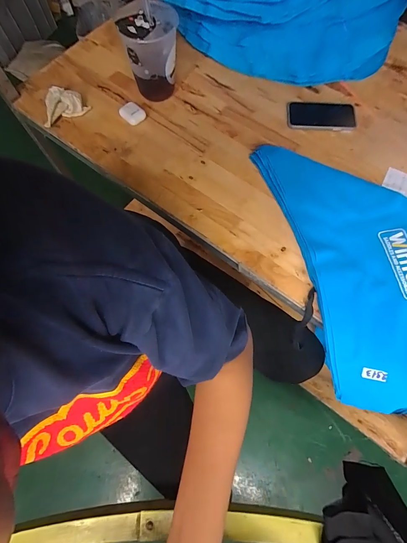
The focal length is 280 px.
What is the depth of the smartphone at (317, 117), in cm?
61.9
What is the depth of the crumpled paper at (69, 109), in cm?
62.4
